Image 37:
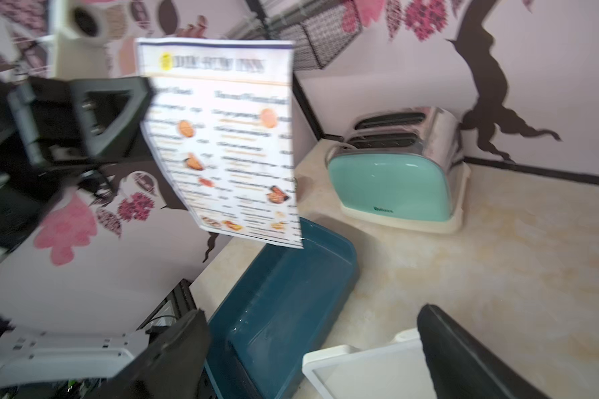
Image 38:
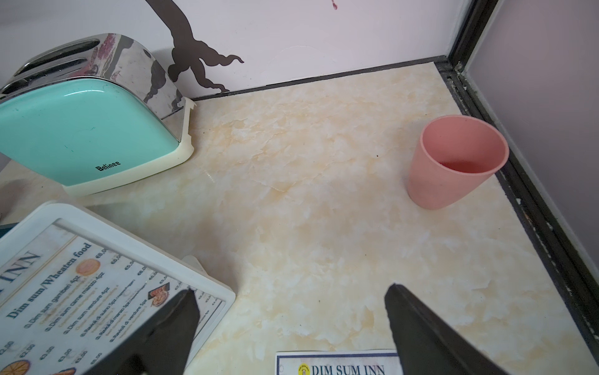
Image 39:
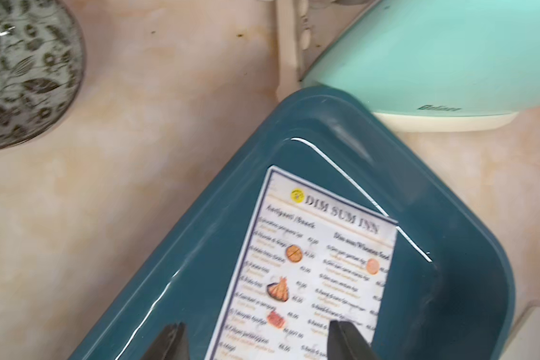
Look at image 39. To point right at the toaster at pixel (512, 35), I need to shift 154 mm right and 65 mm up.
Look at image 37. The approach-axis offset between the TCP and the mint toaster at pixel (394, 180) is 331 mm.
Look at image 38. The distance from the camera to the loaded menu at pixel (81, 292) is 164 mm.
